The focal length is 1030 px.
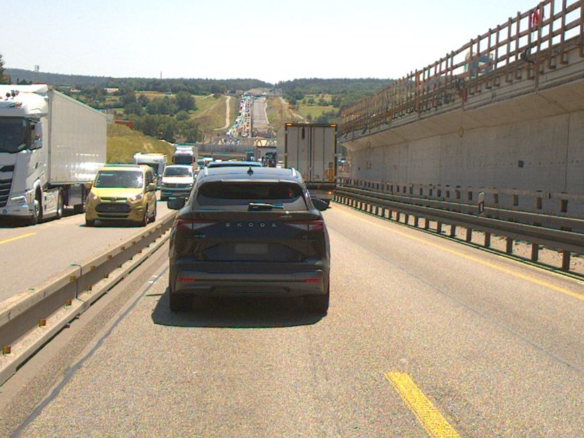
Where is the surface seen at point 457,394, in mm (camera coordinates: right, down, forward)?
(1156, 1170, 7310)

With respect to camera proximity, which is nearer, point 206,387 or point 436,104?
point 206,387

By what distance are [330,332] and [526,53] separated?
2157 cm

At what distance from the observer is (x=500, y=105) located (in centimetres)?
3485

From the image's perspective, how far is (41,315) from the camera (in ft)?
30.8

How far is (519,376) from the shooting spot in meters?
8.11

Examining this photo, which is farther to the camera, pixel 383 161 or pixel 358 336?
pixel 383 161

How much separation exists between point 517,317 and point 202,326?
357cm

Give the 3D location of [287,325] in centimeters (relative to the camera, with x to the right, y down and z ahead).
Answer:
(-5, 104, 1056)

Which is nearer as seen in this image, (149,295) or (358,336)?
(358,336)

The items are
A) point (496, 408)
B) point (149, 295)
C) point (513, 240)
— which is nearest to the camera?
point (496, 408)

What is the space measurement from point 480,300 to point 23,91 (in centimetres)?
2157

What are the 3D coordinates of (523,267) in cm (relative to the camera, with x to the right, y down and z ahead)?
(413, 81, 1857)

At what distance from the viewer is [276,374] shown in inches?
314

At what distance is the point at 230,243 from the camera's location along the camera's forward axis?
1036 cm

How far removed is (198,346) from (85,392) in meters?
2.09

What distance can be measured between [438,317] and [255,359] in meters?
3.46

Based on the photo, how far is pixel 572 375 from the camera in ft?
27.0

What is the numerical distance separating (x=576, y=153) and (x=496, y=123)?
9.20m

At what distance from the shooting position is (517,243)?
25.1m

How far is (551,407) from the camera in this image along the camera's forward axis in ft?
22.9

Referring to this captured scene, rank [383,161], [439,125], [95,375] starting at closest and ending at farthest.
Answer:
[95,375] < [439,125] < [383,161]

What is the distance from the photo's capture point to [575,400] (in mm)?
7317
